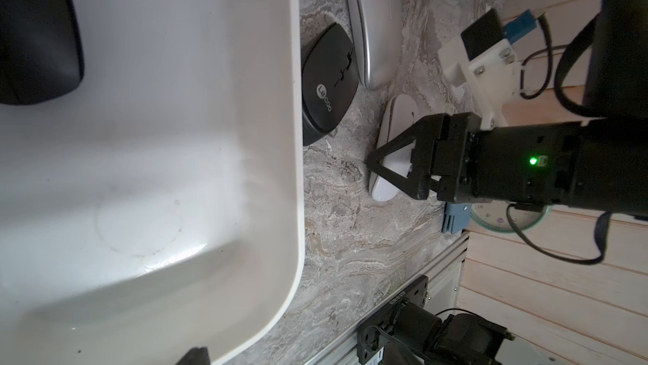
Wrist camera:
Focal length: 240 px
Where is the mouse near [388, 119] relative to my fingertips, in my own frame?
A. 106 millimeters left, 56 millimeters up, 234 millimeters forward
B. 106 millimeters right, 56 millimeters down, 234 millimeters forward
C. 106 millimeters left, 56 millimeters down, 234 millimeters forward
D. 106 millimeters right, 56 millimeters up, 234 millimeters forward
D
